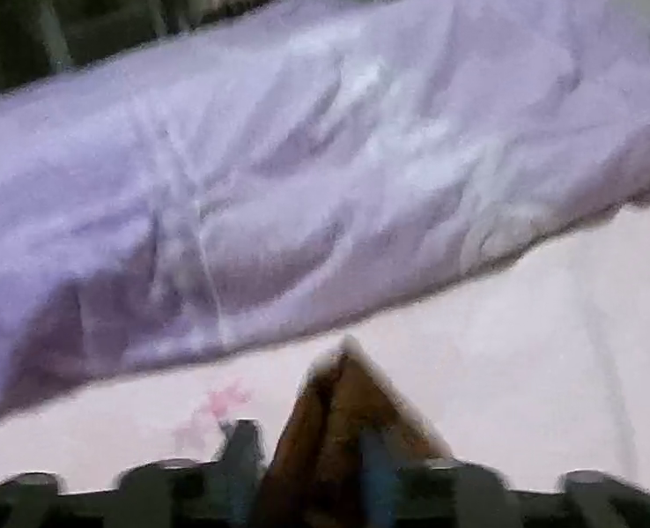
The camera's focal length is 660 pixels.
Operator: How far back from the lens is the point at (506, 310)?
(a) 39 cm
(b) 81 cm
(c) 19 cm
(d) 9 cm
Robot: a
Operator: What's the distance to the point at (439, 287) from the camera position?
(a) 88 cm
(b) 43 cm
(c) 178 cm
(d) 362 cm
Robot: b
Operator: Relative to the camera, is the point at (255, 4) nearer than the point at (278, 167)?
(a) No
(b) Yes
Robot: a
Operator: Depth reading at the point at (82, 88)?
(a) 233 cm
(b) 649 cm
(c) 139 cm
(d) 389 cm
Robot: c
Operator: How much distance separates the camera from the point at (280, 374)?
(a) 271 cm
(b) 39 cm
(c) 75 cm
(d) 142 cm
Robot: b
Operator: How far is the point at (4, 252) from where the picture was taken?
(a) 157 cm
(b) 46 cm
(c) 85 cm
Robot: b
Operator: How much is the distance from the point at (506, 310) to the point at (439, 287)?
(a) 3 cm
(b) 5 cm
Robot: b
